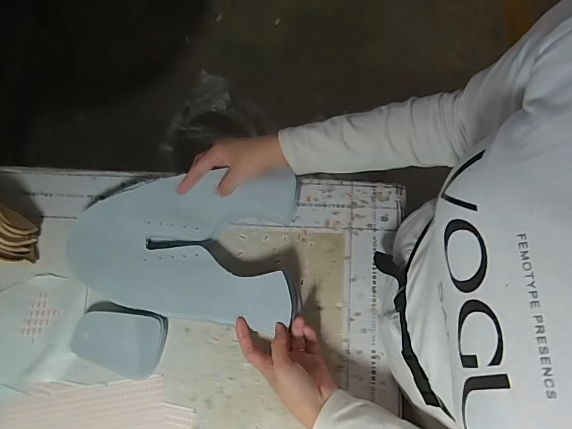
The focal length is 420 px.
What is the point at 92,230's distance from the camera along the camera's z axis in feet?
1.76

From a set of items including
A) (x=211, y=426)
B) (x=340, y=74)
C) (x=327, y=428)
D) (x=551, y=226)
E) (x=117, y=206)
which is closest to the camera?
(x=551, y=226)

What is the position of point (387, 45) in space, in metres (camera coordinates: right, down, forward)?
(0.383, -0.636, 1.539)

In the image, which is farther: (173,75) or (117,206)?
(173,75)

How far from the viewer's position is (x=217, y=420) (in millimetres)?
495

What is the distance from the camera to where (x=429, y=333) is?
0.33 meters

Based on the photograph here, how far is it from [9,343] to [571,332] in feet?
1.97

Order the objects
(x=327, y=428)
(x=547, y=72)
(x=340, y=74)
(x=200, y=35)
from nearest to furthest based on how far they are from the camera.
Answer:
(x=547, y=72) < (x=327, y=428) < (x=340, y=74) < (x=200, y=35)

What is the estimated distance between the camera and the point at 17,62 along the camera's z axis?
5.137 ft

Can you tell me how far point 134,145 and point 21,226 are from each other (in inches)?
59.00

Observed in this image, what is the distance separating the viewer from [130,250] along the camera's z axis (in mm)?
533

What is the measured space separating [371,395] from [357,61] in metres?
1.30

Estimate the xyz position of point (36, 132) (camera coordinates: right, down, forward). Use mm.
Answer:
(-1010, -336, 1776)

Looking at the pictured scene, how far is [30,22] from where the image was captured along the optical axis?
1477 millimetres

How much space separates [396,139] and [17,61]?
5.327ft

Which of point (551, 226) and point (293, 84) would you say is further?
point (293, 84)

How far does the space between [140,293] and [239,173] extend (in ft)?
0.62

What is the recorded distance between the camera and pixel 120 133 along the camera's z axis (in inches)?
74.66

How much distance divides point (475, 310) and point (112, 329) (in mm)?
429

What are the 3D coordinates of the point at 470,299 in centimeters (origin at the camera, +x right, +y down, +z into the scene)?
(11.1, 5.1, 24.2)

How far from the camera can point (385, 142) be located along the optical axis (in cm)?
44.7

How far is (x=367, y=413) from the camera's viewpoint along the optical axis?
16.36 inches
